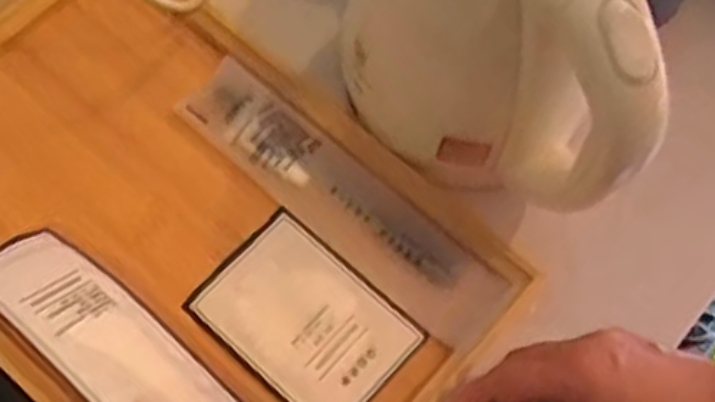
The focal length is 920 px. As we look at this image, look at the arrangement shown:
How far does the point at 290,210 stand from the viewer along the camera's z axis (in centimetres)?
50.6

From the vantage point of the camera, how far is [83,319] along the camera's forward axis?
43.4 cm

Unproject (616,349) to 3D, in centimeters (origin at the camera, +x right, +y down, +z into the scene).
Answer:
(11.1, 6.4, 39.0)

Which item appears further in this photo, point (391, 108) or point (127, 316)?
point (391, 108)

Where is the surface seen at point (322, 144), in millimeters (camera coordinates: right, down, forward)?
(-20, -32, 516)

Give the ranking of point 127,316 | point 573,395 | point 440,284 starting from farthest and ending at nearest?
point 440,284 > point 127,316 > point 573,395

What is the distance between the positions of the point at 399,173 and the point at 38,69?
8.53 inches

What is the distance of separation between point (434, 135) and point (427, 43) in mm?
52

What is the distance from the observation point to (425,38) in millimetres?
499

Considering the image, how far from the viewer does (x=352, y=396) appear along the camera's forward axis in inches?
18.46

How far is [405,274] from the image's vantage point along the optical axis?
49.4 cm

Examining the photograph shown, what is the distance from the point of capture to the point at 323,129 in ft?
1.702

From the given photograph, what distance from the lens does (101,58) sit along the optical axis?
1.774 ft

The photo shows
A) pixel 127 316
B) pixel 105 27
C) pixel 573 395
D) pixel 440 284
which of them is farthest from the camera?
pixel 105 27

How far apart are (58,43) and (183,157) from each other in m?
0.101

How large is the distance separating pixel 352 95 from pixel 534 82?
13.5 cm

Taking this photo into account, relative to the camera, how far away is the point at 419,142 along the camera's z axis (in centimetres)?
51.8

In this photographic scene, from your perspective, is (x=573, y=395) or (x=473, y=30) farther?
(x=473, y=30)

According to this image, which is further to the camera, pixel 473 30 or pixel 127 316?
pixel 473 30

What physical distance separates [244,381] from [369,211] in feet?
0.372

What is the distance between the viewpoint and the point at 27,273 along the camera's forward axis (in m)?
0.442

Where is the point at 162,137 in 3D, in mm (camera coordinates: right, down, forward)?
(-110, -36, 525)

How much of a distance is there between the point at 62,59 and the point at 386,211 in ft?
0.683
